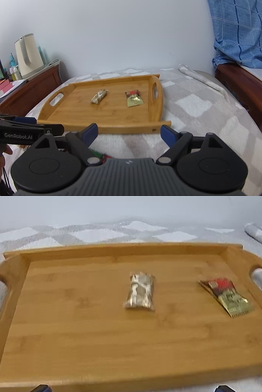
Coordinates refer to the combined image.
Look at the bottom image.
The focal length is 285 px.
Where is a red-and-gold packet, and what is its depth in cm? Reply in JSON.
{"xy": [228, 297], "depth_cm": 33.1}
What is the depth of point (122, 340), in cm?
28.0
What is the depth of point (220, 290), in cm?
33.7
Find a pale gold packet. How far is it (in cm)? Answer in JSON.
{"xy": [140, 291], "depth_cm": 32.4}
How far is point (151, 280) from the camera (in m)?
0.34
